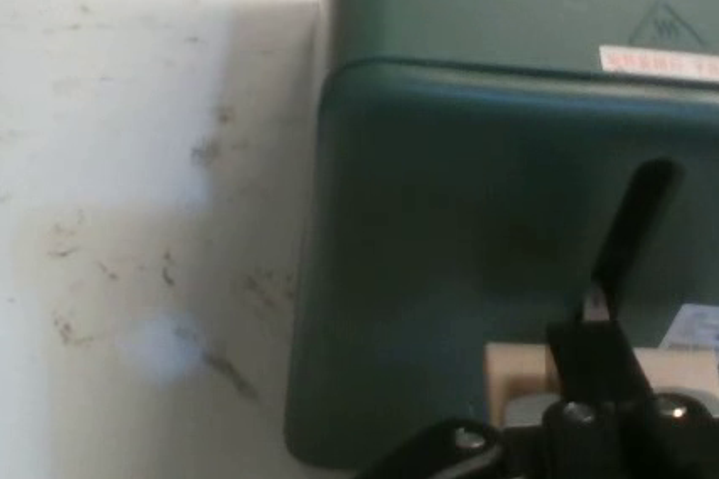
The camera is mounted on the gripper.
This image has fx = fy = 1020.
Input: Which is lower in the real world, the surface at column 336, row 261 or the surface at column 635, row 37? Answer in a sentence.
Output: The one that's lower is the surface at column 336, row 261.
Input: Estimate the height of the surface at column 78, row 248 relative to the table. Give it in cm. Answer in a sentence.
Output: The surface at column 78, row 248 is 0.0 centimeters above the table.
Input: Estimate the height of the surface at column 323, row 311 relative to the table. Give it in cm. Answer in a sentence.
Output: Measured up from the table, the surface at column 323, row 311 is at 8.9 centimeters.
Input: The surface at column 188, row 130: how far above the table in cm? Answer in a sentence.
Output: Measured up from the table, the surface at column 188, row 130 is at 0.0 centimeters.
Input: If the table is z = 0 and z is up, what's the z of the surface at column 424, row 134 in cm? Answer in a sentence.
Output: The surface at column 424, row 134 is 14.7 centimeters above the table.
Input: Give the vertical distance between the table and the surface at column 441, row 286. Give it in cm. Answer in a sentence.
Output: The surface at column 441, row 286 is 10.3 centimeters above the table.
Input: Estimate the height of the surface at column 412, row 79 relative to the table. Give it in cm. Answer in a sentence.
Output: The surface at column 412, row 79 is 15.6 centimeters above the table.
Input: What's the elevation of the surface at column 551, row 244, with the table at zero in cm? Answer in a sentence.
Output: Measured up from the table, the surface at column 551, row 244 is at 12.0 centimeters.
